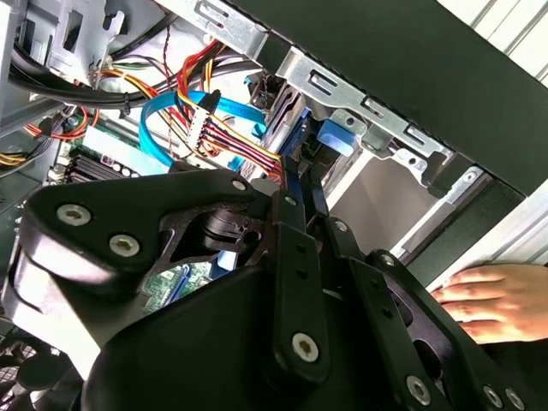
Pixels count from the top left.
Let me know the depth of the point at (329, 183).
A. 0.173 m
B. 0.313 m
A.
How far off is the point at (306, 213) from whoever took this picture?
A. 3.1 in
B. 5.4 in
B.
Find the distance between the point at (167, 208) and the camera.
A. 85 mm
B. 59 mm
A.
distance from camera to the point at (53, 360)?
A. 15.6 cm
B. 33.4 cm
B.
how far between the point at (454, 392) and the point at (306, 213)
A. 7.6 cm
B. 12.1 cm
A.
